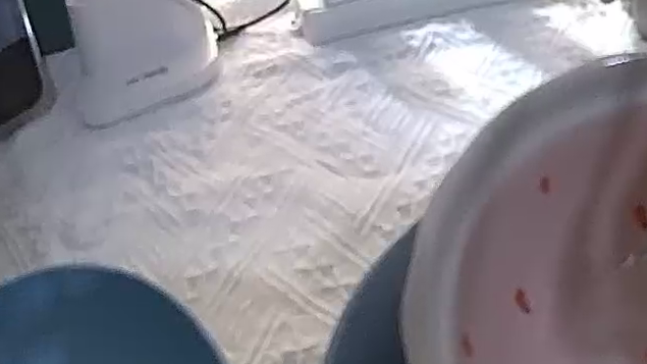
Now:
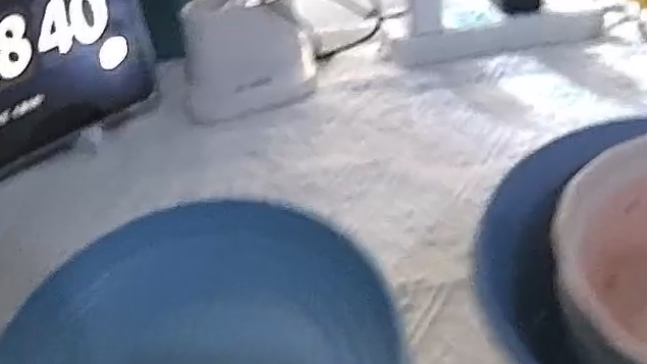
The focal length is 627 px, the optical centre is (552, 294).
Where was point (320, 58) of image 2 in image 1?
[224, 36]
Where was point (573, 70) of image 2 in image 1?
[516, 39]
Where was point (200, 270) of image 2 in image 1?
[59, 349]
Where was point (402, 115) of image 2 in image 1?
[310, 107]
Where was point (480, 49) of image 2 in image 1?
[406, 16]
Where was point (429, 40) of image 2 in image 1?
[346, 9]
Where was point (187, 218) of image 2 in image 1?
[38, 289]
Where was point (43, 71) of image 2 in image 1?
out of view
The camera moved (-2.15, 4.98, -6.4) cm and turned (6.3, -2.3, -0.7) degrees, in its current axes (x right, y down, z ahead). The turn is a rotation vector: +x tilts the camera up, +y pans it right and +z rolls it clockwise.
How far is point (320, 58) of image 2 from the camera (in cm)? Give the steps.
Match in image 1: (224, 36)
Lens distortion: too large to triangulate
Depth by eye ≈ 45.8 cm
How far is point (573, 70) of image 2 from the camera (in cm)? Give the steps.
Match in image 1: (516, 39)
Lens distortion: too large to triangulate
Depth by eye ≈ 45.3 cm
